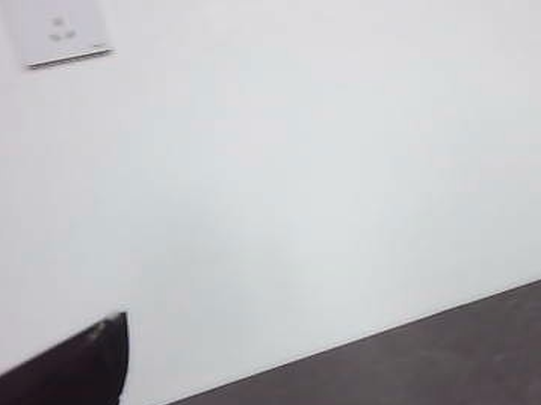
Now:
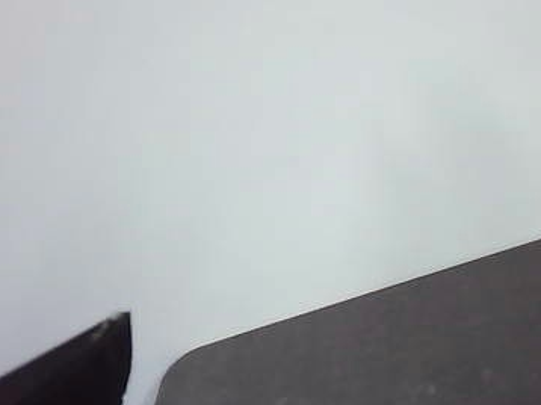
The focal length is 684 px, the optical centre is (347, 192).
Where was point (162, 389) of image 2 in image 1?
out of view
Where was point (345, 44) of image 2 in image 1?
[94, 167]
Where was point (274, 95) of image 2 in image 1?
[9, 213]
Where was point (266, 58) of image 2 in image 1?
[4, 173]
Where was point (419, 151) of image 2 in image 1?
[163, 278]
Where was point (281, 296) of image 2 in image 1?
out of view
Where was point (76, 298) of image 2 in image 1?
out of view
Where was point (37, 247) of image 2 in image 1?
out of view
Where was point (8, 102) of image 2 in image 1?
out of view
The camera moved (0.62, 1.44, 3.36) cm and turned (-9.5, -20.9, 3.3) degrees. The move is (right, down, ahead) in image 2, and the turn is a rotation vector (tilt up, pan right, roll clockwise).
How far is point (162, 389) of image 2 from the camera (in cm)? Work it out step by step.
Same point in image 1: out of view, so can't triangulate
Depth ≈ 88.3 cm
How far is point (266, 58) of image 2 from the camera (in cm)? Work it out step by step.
Same point in image 1: (4, 173)
Lens distortion: small
With the camera's turn undone = (4, 173) rotated by (9.5, 20.9, -3.3) degrees = (272, 76)
Parallax in y = 76 − 58 = 18 px
Pixels from centre = 76 − 192 = -116 px
Depth = (focal length × move down − pixels from centre × move ahead) ÷ parallax = (684 × 1.44 − (-116) × 3.36) ÷ 18 = (984.96 − (-389.76)) ÷ 18 = 1374.72 ÷ 18 = 76.4 cm
